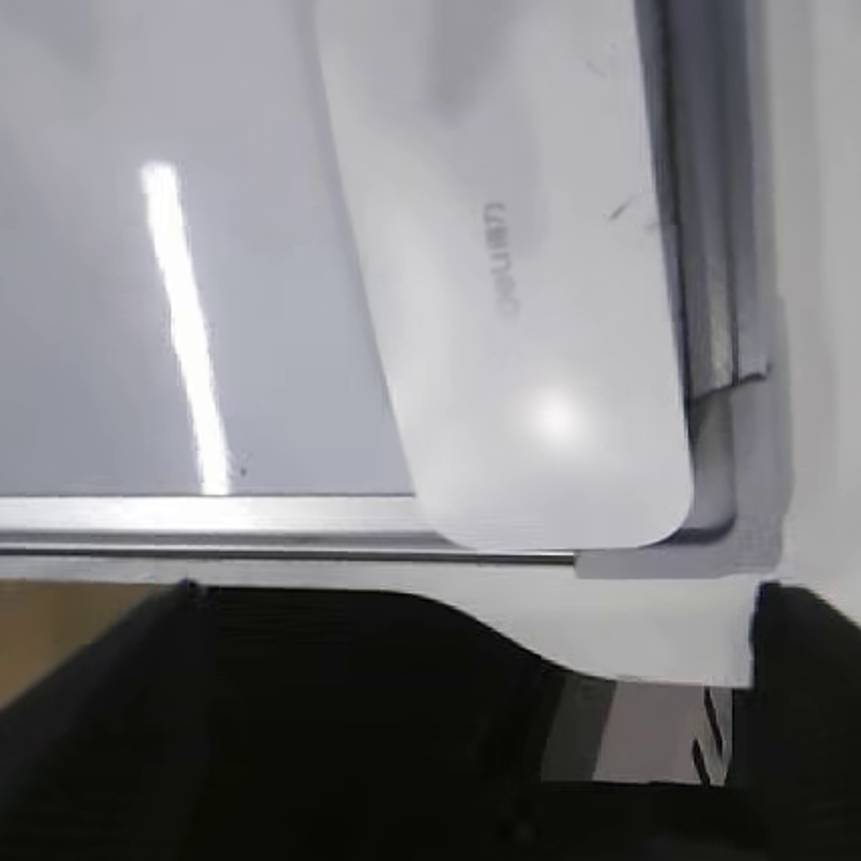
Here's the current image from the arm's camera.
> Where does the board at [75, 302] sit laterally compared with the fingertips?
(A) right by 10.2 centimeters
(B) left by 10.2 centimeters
B
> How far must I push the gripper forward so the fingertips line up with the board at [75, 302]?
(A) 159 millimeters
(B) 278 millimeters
A
